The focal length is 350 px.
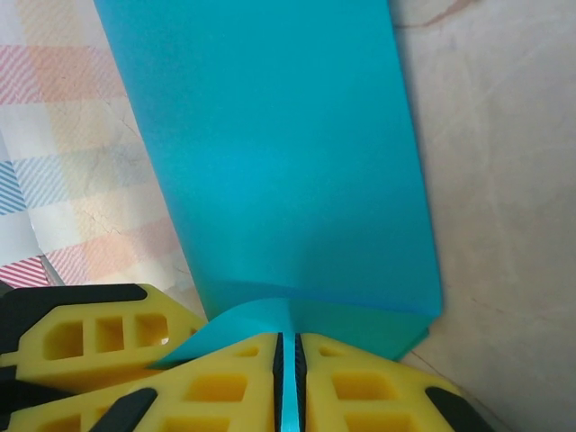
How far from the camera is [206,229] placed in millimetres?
116

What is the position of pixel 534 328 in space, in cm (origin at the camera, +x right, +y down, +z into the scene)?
(3.7, 1.6, 5.1)

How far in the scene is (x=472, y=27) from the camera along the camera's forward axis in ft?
0.153

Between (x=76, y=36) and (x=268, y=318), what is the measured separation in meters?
0.159

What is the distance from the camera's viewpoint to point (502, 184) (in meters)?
0.049

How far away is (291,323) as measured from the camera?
0.095 m

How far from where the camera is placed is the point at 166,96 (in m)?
0.109

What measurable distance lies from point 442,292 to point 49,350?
10.4cm

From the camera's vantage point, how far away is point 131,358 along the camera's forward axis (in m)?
0.104

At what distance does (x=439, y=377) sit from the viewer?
0.065 m

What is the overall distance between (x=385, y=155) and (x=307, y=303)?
4.4 centimetres

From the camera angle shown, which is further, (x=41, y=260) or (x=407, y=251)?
(x=41, y=260)

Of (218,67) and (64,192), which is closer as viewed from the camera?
(218,67)

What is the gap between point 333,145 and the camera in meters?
0.068

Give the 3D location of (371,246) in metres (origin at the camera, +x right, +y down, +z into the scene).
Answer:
(0.017, 0.006, 0.069)

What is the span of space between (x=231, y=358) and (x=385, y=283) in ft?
0.116

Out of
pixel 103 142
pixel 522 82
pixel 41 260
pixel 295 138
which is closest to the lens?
pixel 522 82

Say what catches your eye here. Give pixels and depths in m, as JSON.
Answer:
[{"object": "paper", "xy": [288, 153], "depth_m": 0.077}]
